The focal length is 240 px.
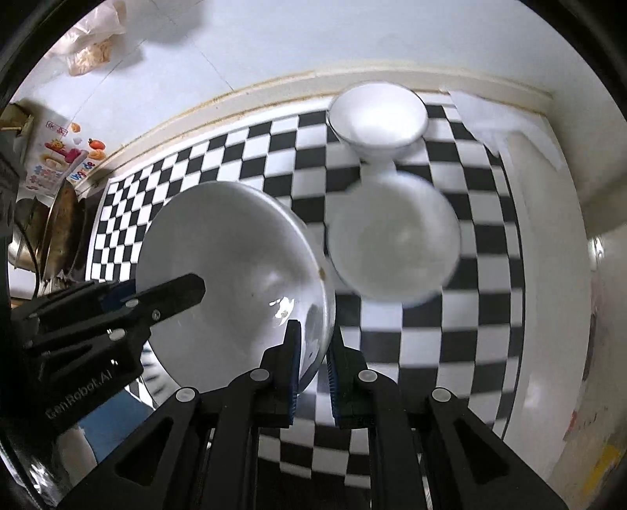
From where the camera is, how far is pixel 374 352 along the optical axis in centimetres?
23.1

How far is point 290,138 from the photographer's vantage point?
0.977ft

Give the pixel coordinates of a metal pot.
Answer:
[28, 228]

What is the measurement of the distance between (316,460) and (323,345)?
0.239 metres

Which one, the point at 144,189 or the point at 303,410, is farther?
the point at 144,189

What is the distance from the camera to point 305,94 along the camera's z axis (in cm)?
30.2

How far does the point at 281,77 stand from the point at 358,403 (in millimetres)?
392

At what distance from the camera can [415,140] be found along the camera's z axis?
0.228m

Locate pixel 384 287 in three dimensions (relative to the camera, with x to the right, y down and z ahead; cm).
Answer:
(6.7, 2.0, 21.7)

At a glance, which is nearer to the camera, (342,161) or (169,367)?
(169,367)

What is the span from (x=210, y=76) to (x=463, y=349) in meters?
0.494

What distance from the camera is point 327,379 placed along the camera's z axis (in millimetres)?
240

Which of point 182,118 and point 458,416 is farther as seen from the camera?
point 182,118

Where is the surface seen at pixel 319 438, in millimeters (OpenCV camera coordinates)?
(8, 201, 230)

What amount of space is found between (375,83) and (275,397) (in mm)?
305

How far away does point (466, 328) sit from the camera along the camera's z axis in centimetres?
20.8

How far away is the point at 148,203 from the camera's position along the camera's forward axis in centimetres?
36.5

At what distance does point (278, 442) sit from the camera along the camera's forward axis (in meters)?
0.241
